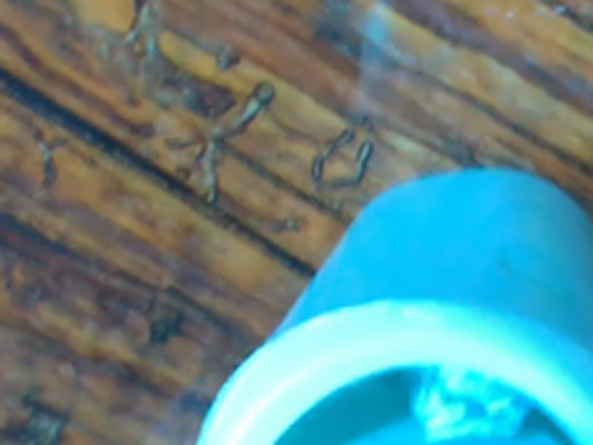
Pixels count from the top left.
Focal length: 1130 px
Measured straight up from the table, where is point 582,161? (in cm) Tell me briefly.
Point 582,161 is 0.0 centimetres above the table.
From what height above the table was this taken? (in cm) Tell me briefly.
The camera is 38.4 centimetres above the table.
